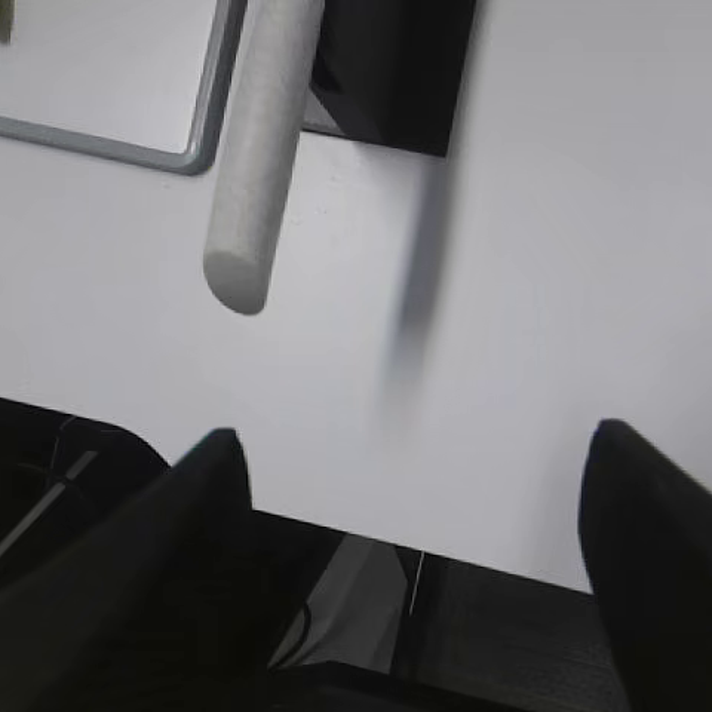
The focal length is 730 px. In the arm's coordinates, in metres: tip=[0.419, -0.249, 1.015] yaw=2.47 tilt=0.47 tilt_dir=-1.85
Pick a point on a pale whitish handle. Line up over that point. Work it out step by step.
Pale whitish handle: pixel (267, 97)
Spot straight below the gripper: (499, 386)
Error right in the picture ≈ -0.057 m
Error up in the picture ≈ 0.093 m
Picture right, in the arm's axes = (cos(yaw), sin(yaw)) = (cos(2.47), sin(2.47)) = (-0.783, 0.622)
Picture up, in the arm's axes = (-sin(yaw), cos(yaw)) = (-0.622, -0.783)
Move = error right × picture right + error up × picture up = -0.057 × (-0.783, 0.622) + 0.093 × (-0.622, -0.783) = (-0.013, -0.108) m
Target = tip + move = (0.419, -0.249) + (-0.013, -0.108) = (0.406, -0.357) m
Distance to move = √((-0.013)² + (-0.108)²) = 0.109 m
Lined up before the move (within 0.02 m)? 0.109 ≥ 0.02, so no
